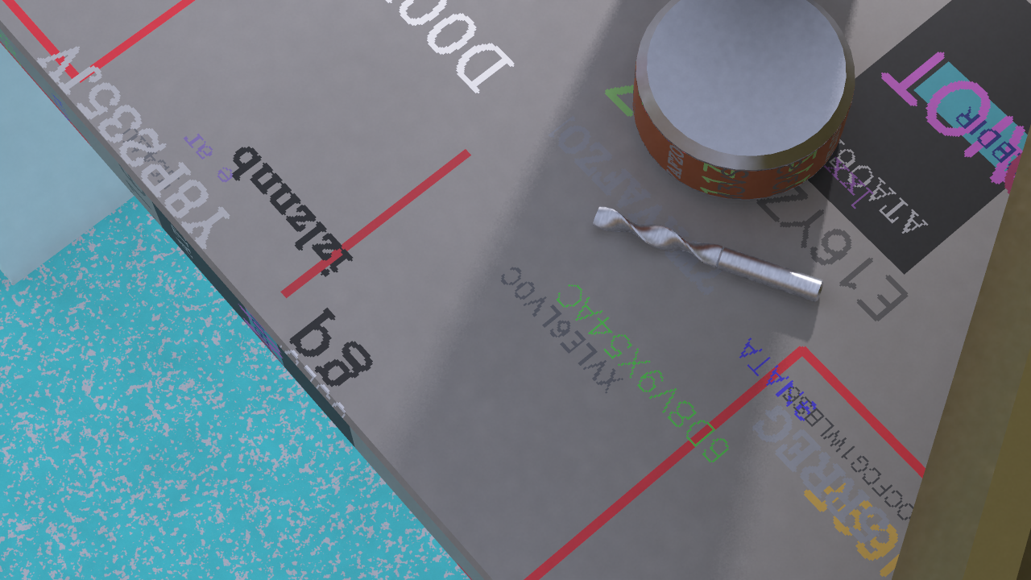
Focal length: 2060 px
Measure how far pixel (991, 577) and the can at (743, 93) are from each other.
=> Around 304 mm, point to point.
Measure how far pixel (301, 565) and pixel (994, 265) are from each other.
=> Around 888 mm, point to point.
Measure how far pixel (811, 201) and pixel (676, 126) are from each other.
=> Around 67 mm, point to point.
Measure how far pixel (365, 26) and pixel (672, 234) are from each other.
=> Around 156 mm, point to point.
In this picture, how far from the camera is pixel (672, 234)?
=> 798 mm or so.
what's the gap in depth from pixel (991, 577) to pixel (676, 126)
=> Around 257 mm deeper.
depth from camera for the can at (743, 93)
=> 791 mm.
